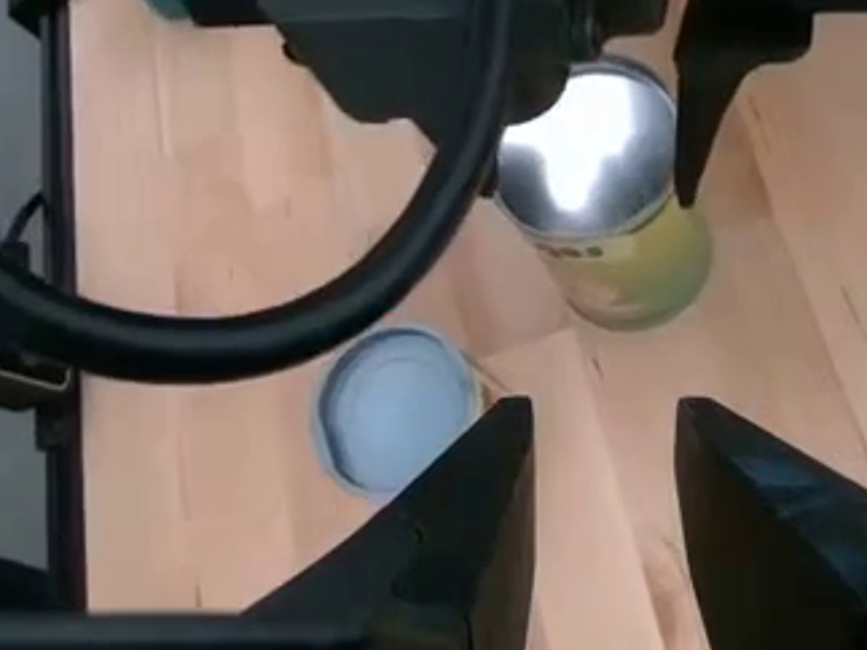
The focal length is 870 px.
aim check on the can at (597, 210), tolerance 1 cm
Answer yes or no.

no

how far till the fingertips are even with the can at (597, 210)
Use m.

0.163 m

